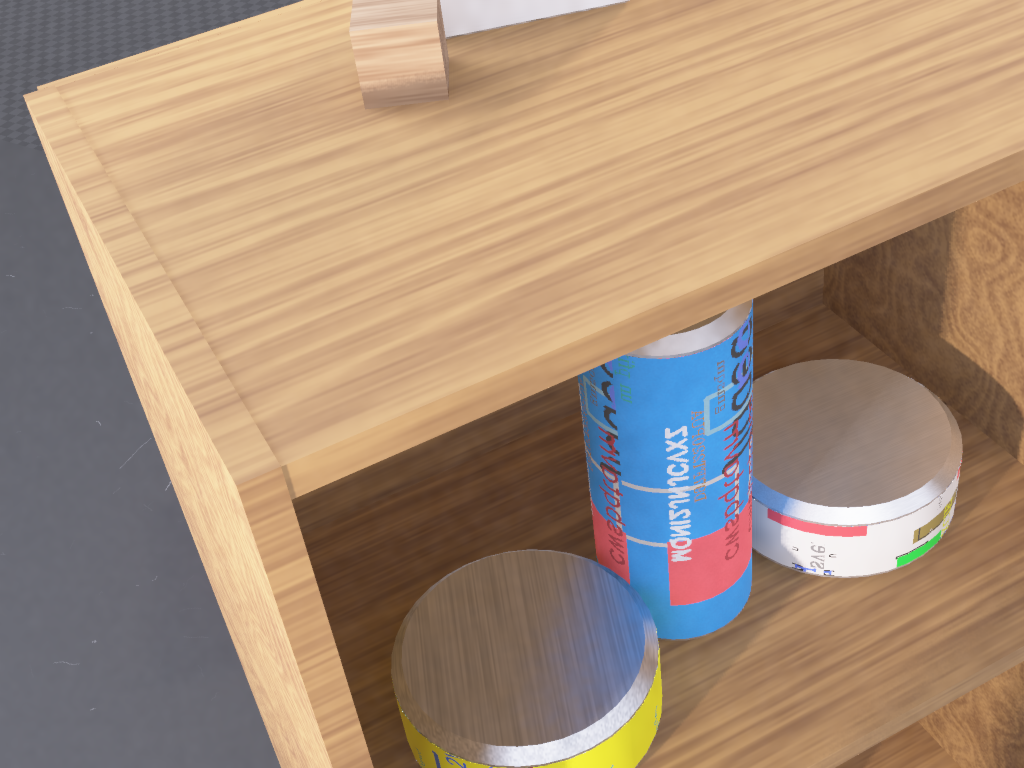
range the can near column 850, row 468 to the cube near column 400, row 51: 22.3 cm
camera depth of the can near column 850, row 468: 47.5 cm
Euclidean distance the surface at column 236, row 151 to the surface at column 922, row 565: 28.1 cm
nearer the camera, the cube near column 400, row 51 or the surface at column 837, row 721: The cube near column 400, row 51
depth of the surface at column 800, row 97: 34.0 cm
real distance the surface at column 289, row 219 to the surface at column 844, row 227: 12.7 cm
the surface at column 289, row 219 or the surface at column 164, row 727 farther away: The surface at column 164, row 727
